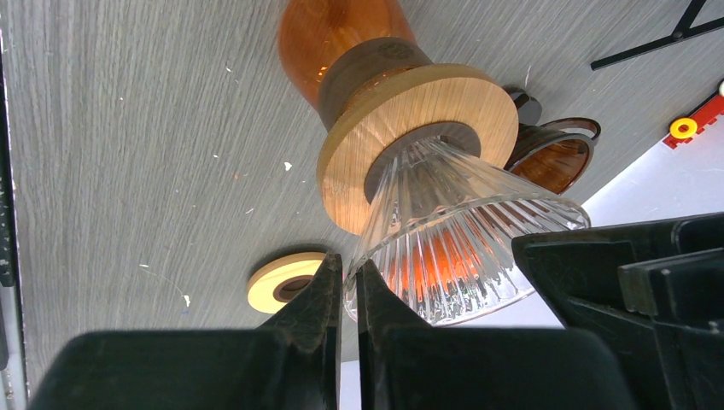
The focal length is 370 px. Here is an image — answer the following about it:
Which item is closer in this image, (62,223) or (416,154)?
(416,154)

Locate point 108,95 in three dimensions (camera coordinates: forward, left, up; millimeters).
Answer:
(240, 163, 75)

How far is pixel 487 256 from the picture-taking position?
169 millimetres

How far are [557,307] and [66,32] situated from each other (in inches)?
11.14

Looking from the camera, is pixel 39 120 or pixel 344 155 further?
pixel 39 120

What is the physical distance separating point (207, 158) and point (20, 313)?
0.904 feet

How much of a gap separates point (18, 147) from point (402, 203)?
0.27m

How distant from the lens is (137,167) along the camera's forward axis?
287mm

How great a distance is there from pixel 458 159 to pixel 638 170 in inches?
22.29

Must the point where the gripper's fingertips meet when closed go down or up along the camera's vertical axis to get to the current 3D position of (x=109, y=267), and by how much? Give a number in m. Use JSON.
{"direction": "down", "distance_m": 0.039}

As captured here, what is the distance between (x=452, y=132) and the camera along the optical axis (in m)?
0.16

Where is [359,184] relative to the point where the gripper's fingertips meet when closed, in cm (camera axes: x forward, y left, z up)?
(1.6, -0.4, 2.9)

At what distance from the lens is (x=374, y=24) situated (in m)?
0.19

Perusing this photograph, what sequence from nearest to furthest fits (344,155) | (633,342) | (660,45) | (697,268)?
(697,268) → (633,342) → (344,155) → (660,45)

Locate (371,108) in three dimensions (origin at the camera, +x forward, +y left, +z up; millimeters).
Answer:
(140, -5, 39)

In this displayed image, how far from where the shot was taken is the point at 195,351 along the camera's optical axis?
0.03 m

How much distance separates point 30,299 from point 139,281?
0.312 ft

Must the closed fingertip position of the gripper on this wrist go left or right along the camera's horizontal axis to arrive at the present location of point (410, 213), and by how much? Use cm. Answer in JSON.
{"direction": "right", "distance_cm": 2.2}

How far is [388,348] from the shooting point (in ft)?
0.12

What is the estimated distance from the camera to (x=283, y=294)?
1.525 feet

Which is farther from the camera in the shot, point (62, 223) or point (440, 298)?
point (62, 223)

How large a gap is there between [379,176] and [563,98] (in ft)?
1.08

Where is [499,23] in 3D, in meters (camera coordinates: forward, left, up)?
(0.295, -0.114, 0.150)

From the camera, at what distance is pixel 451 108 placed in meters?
0.15

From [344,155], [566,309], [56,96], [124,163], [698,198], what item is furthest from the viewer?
[698,198]

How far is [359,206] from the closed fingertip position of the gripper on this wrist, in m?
0.03

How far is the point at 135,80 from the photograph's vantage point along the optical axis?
239mm
